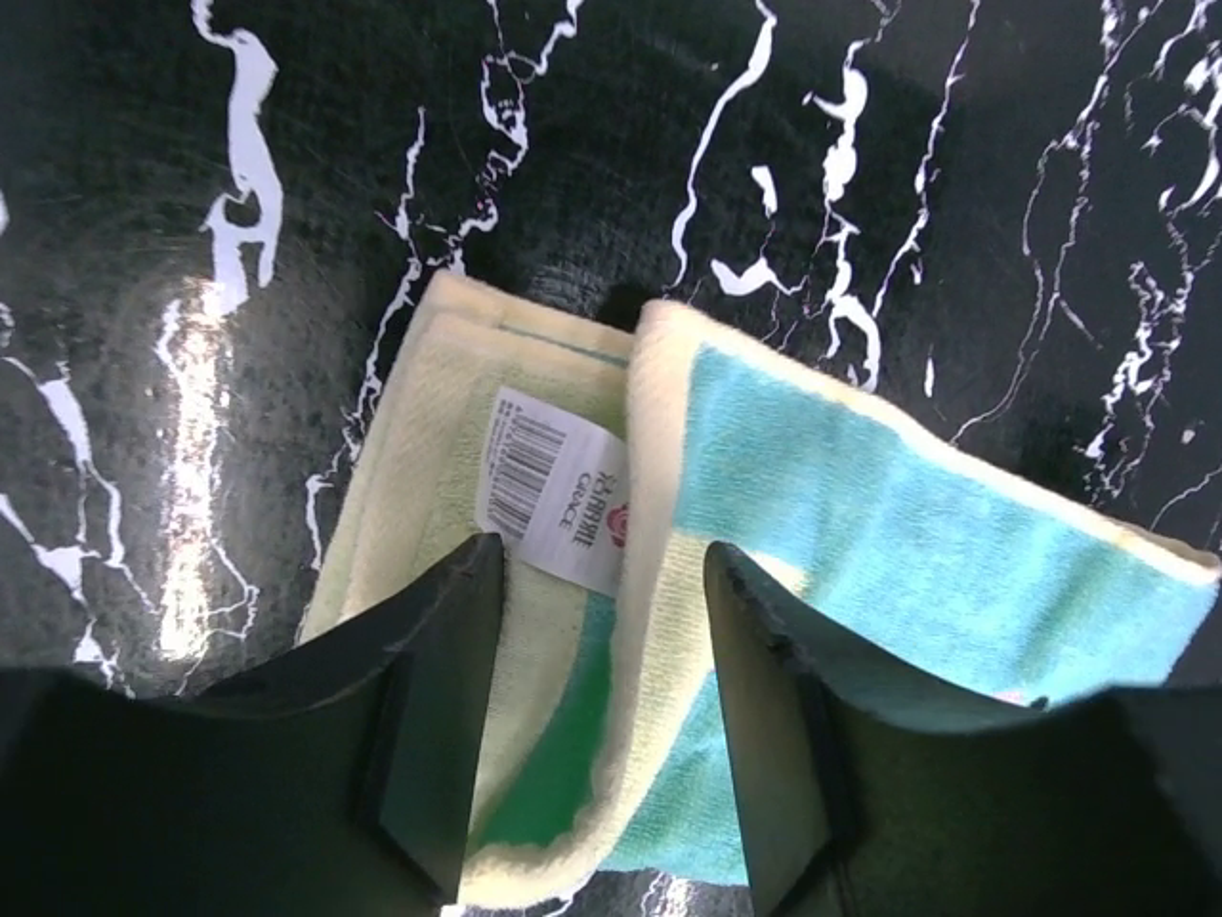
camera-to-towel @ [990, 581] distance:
20.0 cm
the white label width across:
3.2 cm
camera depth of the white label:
15.3 cm
